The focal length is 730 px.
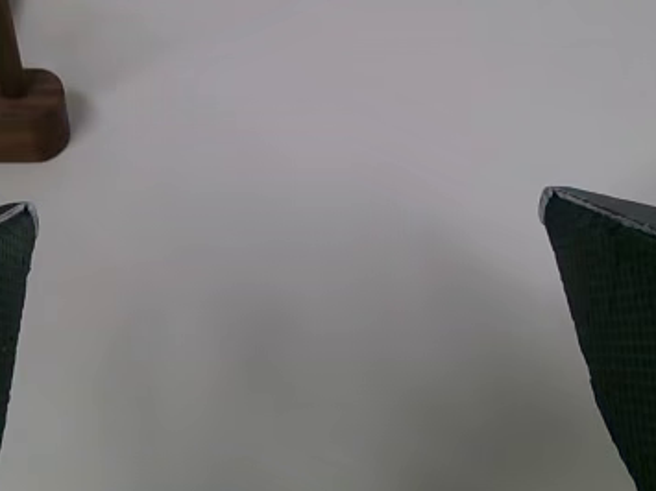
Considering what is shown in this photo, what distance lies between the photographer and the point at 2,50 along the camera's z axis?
19.0 cm

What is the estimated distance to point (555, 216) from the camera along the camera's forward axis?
0.341ft

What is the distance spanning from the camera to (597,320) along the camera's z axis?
9.5 centimetres

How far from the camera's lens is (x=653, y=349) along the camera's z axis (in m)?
0.083

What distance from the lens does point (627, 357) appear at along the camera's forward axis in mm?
88

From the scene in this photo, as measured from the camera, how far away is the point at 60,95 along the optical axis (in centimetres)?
20.5

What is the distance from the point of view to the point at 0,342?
0.084 meters

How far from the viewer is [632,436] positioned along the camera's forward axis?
0.290 feet

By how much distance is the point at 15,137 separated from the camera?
0.670 feet
